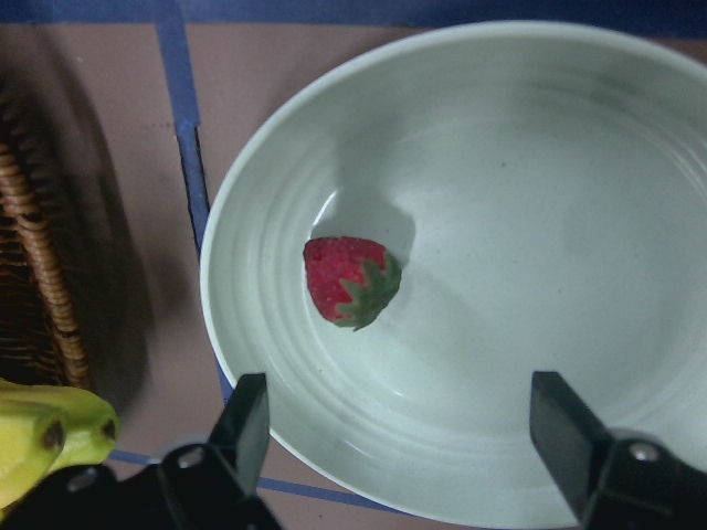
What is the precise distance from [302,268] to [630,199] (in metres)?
0.111

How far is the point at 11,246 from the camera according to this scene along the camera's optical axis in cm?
20.6

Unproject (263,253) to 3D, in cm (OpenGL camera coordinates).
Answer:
(-3.5, 0.4, -18.3)

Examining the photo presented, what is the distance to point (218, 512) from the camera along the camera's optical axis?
79mm

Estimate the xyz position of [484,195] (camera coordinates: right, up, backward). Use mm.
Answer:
(39, 22, -166)

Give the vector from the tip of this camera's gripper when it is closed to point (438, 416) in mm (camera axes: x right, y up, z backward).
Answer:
(21, -27, -62)

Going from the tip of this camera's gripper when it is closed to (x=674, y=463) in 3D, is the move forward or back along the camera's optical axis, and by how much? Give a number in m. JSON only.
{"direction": "back", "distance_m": 0.061}

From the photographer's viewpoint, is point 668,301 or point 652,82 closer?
point 652,82

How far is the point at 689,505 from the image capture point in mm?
93

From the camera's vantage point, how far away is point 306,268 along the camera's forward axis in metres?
0.176

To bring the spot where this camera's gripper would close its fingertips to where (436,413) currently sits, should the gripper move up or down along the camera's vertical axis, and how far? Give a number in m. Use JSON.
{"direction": "down", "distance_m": 0.025}

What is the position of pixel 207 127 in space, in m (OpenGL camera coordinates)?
(-0.053, 0.047, -0.177)

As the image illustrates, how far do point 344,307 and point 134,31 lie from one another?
0.111m

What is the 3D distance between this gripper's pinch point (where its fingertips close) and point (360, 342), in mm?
50

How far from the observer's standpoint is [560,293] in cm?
18.0

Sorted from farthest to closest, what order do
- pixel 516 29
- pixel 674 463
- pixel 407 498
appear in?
pixel 407 498 > pixel 516 29 > pixel 674 463

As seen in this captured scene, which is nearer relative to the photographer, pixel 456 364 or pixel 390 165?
pixel 390 165

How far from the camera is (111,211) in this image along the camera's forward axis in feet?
0.666

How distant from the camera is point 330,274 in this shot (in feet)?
0.539

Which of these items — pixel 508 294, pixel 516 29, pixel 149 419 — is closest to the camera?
pixel 516 29

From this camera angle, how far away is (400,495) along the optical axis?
0.744ft

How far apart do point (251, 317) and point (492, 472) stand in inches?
4.89

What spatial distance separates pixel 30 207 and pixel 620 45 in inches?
6.87

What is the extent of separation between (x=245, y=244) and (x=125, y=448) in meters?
0.184

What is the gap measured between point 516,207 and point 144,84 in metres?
0.130

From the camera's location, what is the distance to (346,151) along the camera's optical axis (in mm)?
160

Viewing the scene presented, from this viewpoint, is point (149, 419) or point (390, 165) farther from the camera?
point (149, 419)
